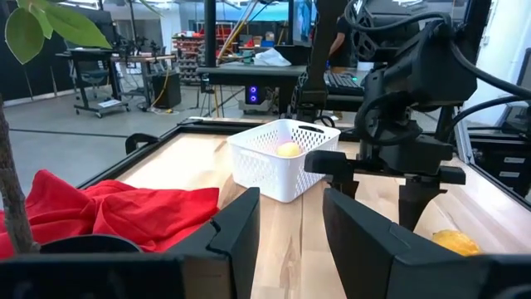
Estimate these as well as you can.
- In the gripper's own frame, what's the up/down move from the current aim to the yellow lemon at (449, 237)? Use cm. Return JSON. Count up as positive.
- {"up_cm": -14.0}
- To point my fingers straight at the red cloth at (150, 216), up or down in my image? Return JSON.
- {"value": "down"}
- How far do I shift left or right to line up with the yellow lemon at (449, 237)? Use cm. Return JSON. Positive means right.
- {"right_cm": 19.6}
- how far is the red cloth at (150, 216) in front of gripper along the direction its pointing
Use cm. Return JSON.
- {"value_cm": 21.4}
